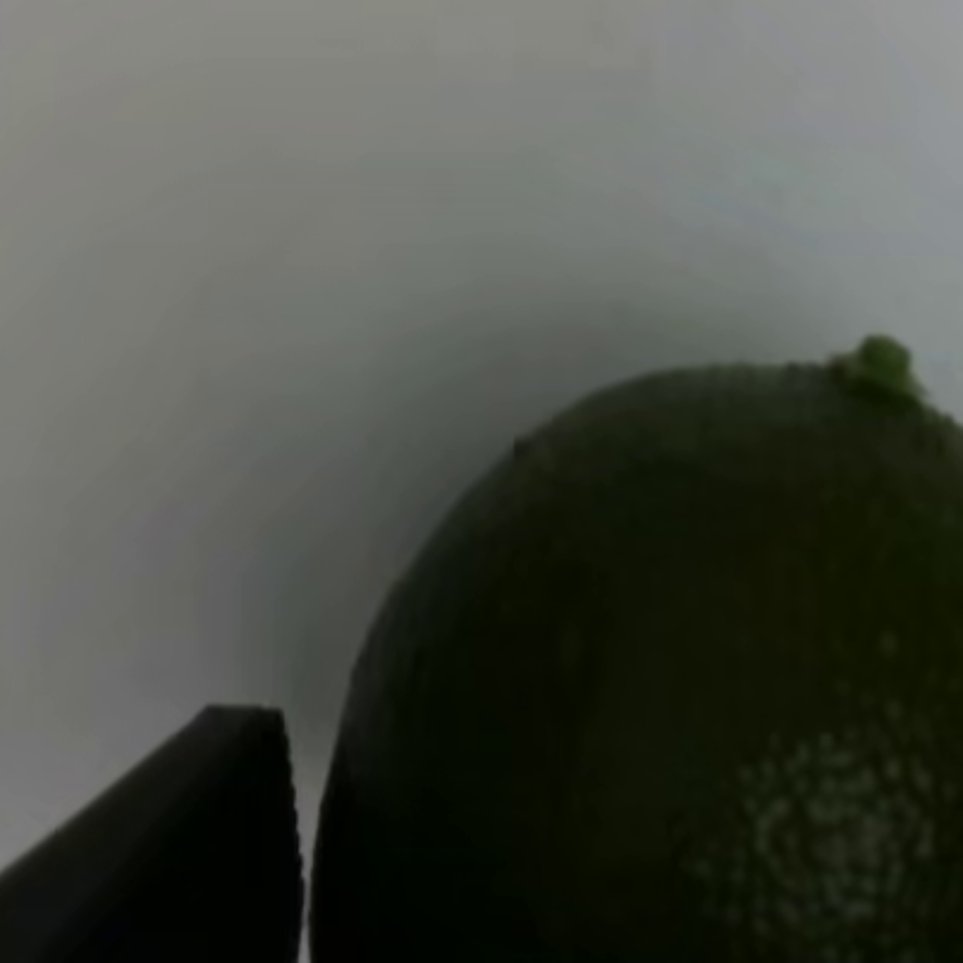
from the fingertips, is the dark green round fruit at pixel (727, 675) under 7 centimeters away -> yes
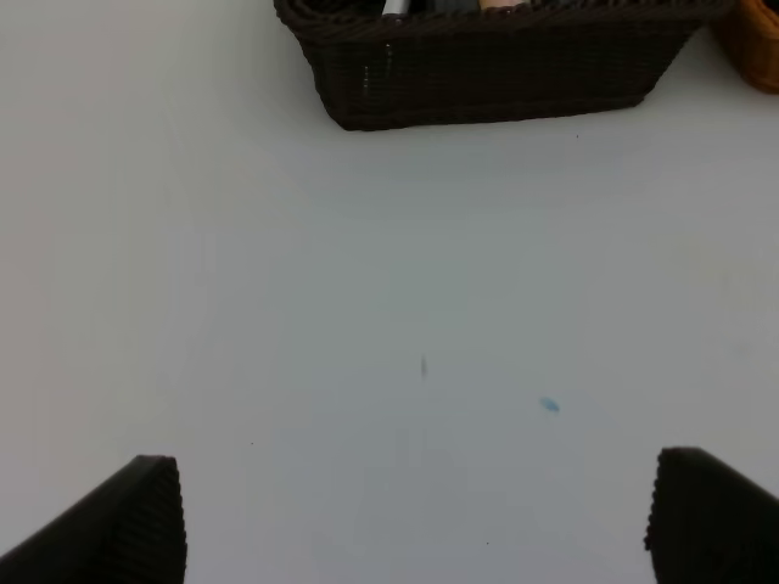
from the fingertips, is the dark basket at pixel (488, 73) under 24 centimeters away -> no
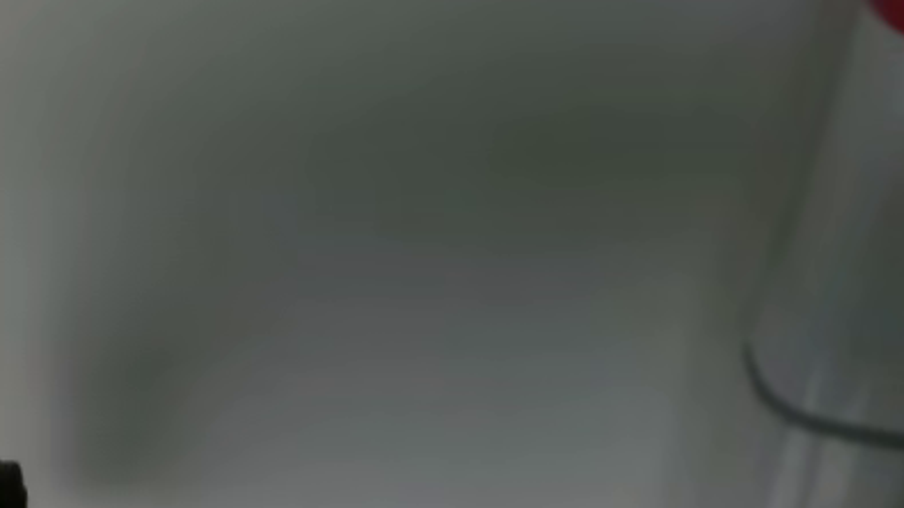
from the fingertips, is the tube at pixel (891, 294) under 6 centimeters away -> yes
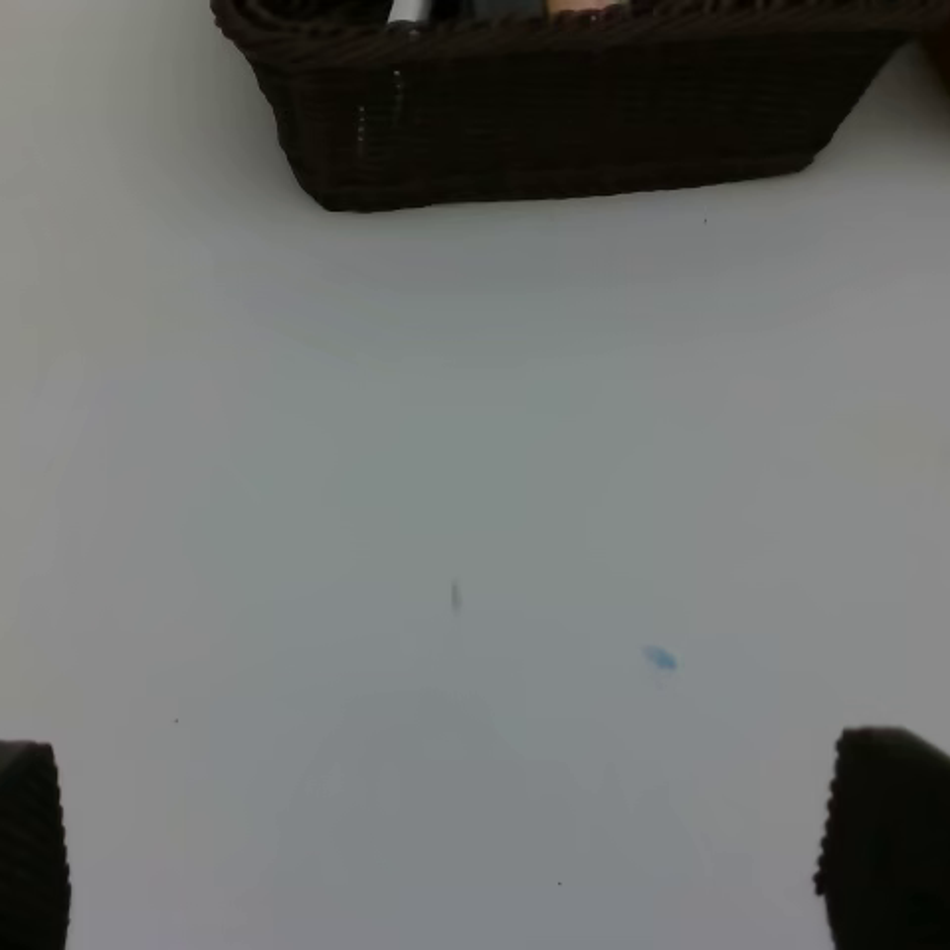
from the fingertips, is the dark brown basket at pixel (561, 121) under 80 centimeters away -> yes
